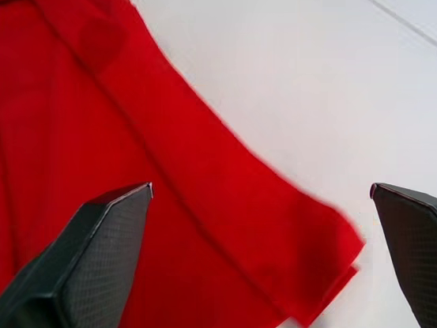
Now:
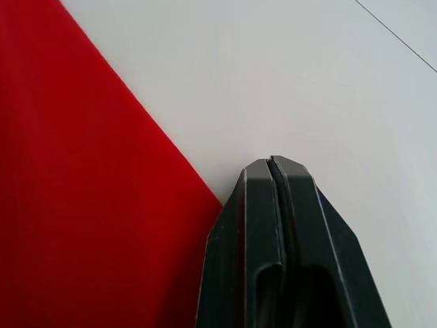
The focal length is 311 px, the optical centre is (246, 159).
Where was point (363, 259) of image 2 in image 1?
on the gripper
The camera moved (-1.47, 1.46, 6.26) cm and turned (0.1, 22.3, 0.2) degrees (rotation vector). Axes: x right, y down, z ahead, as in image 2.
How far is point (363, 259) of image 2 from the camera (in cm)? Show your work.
Same point in image 1: it moves with the camera, so can't triangulate
Estimated depth: about 5.9 cm
